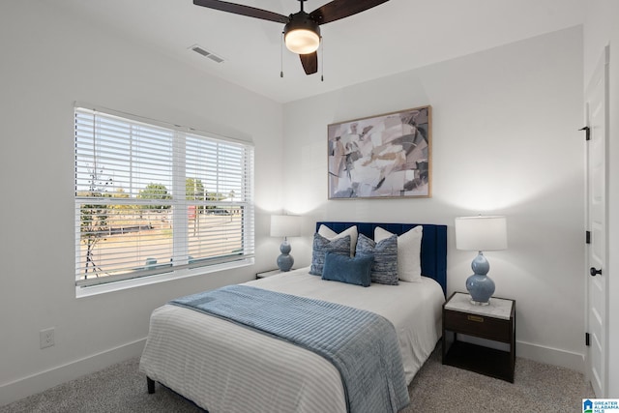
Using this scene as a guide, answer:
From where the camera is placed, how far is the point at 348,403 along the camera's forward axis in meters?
1.43

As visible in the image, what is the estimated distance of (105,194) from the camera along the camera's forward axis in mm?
2645

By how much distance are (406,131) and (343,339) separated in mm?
2408

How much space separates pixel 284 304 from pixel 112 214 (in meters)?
1.75

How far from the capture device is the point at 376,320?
1.91m

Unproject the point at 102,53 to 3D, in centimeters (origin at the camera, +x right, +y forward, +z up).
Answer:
(-176, 259, 130)

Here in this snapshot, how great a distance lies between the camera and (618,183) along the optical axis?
5.00 feet

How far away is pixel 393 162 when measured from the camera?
3.39 meters

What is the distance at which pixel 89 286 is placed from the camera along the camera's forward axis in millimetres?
2578

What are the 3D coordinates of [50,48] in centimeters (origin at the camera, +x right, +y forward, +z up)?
(-196, 232, 120)

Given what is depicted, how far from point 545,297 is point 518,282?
0.22 m

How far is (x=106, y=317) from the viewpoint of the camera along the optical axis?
2.60 meters

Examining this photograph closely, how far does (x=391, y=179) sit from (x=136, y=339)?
9.78 feet

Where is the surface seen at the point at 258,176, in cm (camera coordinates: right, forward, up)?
(-67, 404, 40)

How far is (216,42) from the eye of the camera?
9.16ft

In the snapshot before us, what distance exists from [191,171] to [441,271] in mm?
2801

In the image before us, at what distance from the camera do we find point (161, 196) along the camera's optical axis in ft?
10.0

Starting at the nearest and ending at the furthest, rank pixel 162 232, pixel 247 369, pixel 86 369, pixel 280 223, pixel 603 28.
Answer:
pixel 247 369, pixel 603 28, pixel 86 369, pixel 162 232, pixel 280 223

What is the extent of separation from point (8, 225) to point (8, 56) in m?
1.18

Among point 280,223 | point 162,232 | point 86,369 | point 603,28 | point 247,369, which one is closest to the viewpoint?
point 247,369

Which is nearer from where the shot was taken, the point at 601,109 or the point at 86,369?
the point at 601,109

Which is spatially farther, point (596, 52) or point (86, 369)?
point (86, 369)
